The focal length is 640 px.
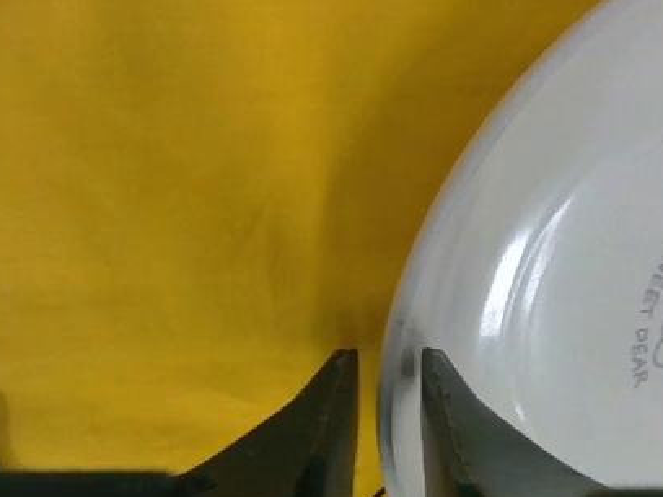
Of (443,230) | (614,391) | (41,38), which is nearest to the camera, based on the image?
(41,38)

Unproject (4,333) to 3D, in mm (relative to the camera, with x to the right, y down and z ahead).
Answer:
(-69, 18, 138)

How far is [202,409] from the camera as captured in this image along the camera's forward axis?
0.153 metres

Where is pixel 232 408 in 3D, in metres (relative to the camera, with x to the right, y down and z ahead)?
(-0.024, 0.039, 0.154)

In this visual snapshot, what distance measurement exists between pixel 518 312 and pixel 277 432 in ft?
0.264

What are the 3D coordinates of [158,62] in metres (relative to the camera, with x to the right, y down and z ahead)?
(-0.032, -0.035, 0.124)

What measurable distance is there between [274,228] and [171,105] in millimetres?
32

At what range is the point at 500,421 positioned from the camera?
0.097m

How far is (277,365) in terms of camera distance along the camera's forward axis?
15.1 centimetres

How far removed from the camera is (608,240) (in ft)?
0.488

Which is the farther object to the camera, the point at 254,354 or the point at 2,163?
the point at 254,354

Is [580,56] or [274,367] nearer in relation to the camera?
[580,56]

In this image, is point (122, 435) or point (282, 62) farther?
point (122, 435)

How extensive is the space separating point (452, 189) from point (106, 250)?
74 millimetres

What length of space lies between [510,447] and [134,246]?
0.087 metres

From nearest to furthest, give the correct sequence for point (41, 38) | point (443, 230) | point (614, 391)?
point (41, 38)
point (443, 230)
point (614, 391)

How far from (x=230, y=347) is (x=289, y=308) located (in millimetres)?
16

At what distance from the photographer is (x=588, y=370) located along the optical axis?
16.4 cm

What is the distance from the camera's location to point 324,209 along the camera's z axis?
139mm

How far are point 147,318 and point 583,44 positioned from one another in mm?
109

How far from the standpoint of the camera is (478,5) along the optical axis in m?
0.128

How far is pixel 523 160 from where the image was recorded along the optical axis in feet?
0.447

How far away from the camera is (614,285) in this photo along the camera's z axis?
0.155m
